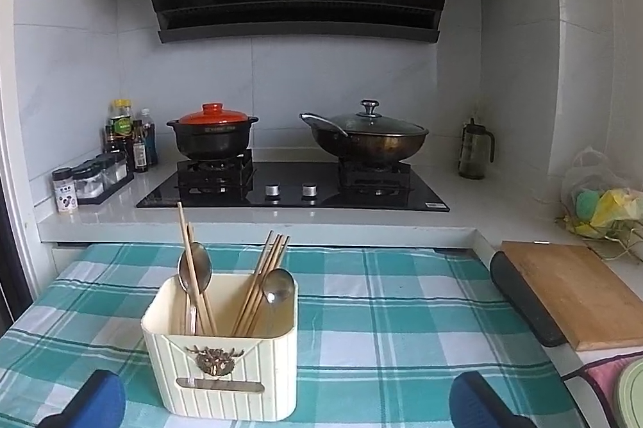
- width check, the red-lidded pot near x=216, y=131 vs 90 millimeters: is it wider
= Yes.
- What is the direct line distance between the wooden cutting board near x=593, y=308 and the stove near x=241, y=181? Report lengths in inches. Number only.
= 33.8
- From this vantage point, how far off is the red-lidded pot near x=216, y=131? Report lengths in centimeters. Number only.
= 96.7
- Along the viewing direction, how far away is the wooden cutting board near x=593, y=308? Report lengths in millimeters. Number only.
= 454
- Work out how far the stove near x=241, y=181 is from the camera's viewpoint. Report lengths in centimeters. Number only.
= 102.5
